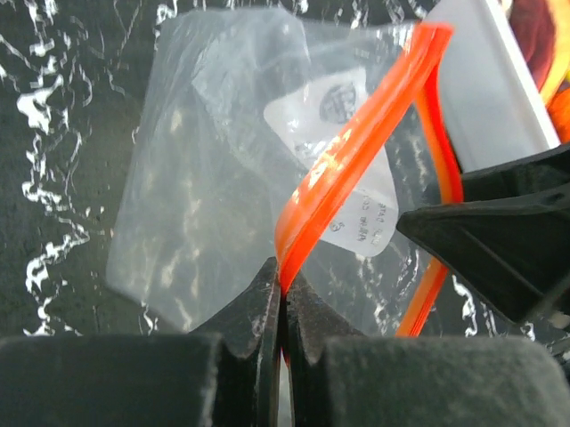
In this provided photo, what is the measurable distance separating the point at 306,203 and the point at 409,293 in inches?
15.58

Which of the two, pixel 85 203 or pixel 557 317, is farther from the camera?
pixel 85 203

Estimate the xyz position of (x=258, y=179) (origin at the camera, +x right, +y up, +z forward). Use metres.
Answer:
(-0.029, 0.038, 0.425)

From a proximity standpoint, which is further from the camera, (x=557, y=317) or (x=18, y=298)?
(x=18, y=298)

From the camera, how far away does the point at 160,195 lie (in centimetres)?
37.8

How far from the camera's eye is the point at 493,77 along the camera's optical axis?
0.45m

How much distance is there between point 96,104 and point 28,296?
0.18m

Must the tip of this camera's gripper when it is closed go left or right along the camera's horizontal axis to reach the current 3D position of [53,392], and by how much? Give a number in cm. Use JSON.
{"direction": "left", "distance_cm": 1.9}

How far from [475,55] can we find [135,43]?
39.1 centimetres

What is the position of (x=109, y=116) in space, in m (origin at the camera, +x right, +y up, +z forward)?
(-0.171, 0.095, 0.374)

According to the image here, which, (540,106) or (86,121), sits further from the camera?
(540,106)

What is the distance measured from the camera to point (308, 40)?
1.626 feet

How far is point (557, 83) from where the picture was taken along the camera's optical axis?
45.4 cm

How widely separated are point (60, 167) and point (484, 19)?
477mm

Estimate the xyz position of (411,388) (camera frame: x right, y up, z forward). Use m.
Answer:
(0.010, -0.014, 0.031)

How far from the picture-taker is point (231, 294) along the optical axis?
0.38 meters

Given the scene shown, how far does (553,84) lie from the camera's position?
0.45 metres

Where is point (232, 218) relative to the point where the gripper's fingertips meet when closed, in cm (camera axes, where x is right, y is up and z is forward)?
(-5.3, 1.5, 25.2)

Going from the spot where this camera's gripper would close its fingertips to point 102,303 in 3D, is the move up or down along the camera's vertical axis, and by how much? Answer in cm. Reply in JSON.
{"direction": "down", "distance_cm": 5.9}

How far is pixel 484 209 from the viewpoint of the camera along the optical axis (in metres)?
0.18

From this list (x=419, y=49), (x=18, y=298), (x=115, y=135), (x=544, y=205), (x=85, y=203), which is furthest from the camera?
(x=115, y=135)

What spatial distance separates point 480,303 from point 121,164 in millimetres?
474

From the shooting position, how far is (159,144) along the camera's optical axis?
0.39m

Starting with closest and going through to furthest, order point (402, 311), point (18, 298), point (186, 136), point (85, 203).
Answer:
point (18, 298) → point (85, 203) → point (186, 136) → point (402, 311)

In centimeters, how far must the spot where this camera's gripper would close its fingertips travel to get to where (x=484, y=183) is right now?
14.2

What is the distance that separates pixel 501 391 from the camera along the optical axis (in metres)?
0.03

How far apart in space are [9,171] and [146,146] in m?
0.12
